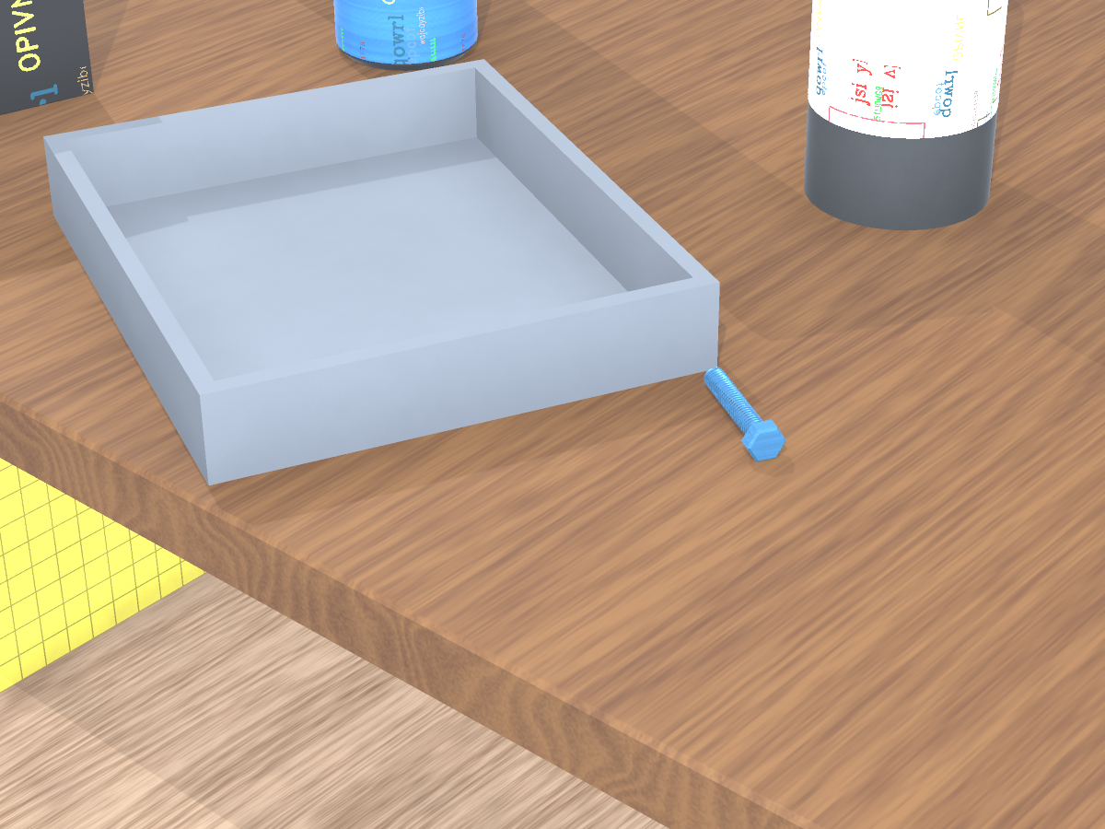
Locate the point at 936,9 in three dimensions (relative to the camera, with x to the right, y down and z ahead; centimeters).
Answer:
(14.5, -15.3, 90.6)

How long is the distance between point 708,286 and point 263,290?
0.177 metres

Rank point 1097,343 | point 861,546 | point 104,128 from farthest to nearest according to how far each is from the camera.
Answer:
point 104,128, point 1097,343, point 861,546

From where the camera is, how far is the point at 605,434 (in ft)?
2.701

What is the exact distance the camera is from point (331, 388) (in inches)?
31.45

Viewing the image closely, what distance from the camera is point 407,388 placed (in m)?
0.811

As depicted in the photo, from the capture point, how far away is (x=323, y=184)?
3.239ft

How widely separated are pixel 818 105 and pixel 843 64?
27 mm

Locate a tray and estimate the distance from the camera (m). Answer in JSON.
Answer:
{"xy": [370, 264], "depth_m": 0.926}

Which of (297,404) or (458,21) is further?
(458,21)

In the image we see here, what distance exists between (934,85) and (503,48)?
10.38 inches

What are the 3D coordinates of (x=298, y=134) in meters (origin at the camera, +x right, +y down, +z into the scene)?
(-0.105, -0.116, 0.991)

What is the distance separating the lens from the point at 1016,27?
3.723 feet

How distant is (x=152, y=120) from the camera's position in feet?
3.170

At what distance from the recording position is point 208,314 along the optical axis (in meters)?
0.893

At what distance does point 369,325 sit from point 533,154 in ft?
0.410

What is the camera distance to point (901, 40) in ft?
2.993
